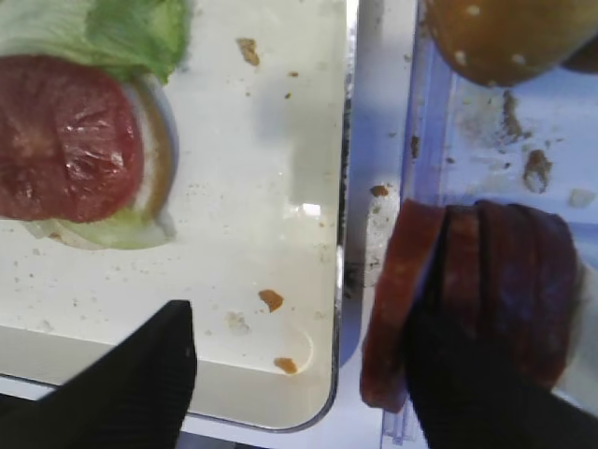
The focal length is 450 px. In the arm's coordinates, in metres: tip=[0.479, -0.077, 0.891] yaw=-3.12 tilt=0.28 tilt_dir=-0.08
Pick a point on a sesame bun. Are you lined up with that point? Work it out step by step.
Sesame bun: pixel (495, 33)
Spot straight below the gripper: (338, 255)
Gap right in the image ≈ 0.037 m
Gap up in the image ≈ 0.074 m
Image right, in the arm's axes = (cos(yaw), sin(yaw)) = (cos(-3.12), sin(-3.12)) = (-1.000, -0.022)
Image up, in the arm's axes = (-sin(yaw), cos(yaw)) = (0.022, -1.000)
Move = gap right · image right + gap up · image up = 0.037 · (-1.000, -0.022) + 0.074 · (0.022, -1.000) = (-0.035, -0.075) m
New position = tip + move = (0.479, -0.077) + (-0.035, -0.075) = (0.444, -0.152) m
Distance to move = √((-0.035)² + (-0.075)²) = 0.083 m
Lined up (within 0.02 m)? 0.083 ≥ 0.02, so no
